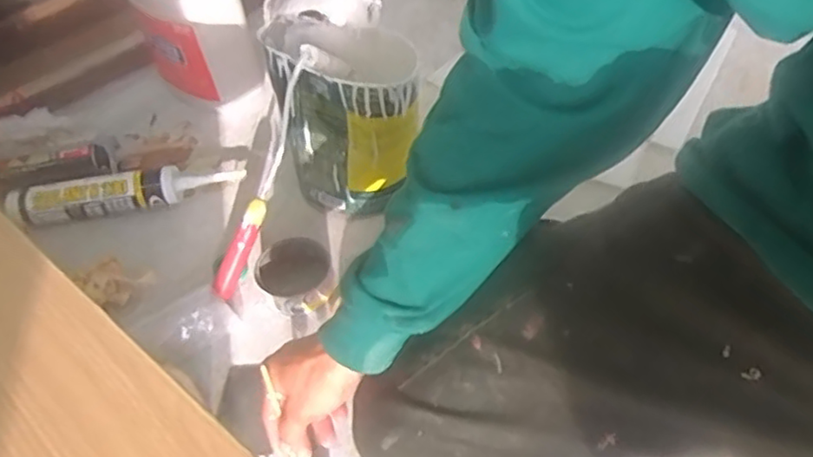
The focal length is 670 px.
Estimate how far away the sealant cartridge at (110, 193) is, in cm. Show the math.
Endpoints: (4, 211), (246, 173)
Physical size ≈ 32.1 cm
Size in the image = sqrt((246 - 4)^2 + (211 - 173)^2) = 245 px
Distance = focal length * physical size / size in the image = 670 * 32.1 / 245 = 87.8 cm
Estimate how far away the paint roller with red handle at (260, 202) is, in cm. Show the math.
Endpoints: (315, 47), (219, 299)
Physical size ≈ 30.3 cm
Size in the image = sqrt((315 - 219)^2 + (299 - 47)^2) = 270 px
Distance = focal length * physical size / size in the image = 670 * 30.3 / 270 = 75.2 cm
